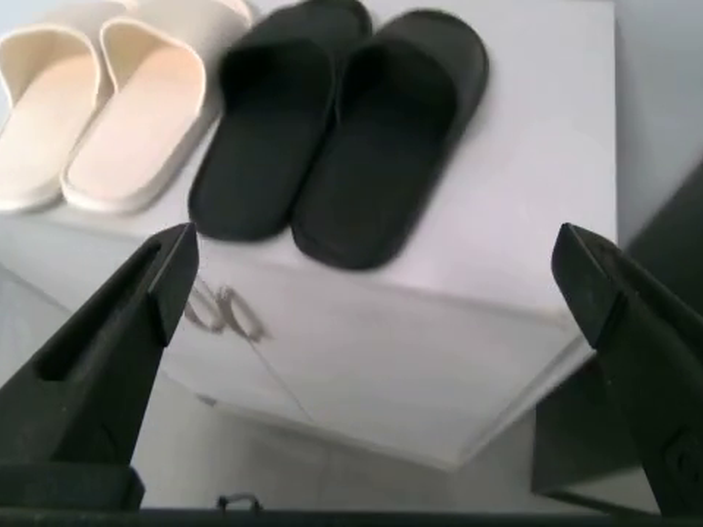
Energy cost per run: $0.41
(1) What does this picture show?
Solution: It shows a pair of cream slippers and a pair of black slippers on a white cabinet, seen between the fingers of a gripper.
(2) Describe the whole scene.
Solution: Two pairs of slippers, one cream and one black, sit side by side on top of a white cabinet with ring-like handles on its front. The dark fingers of a gripper reach in from the left and right edges. The floor below is pale, and something dark stands to the right of the cabinet.
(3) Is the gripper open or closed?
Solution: It is open.
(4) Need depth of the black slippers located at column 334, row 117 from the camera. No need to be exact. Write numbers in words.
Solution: thirty-five centimetres
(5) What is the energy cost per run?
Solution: $0.41
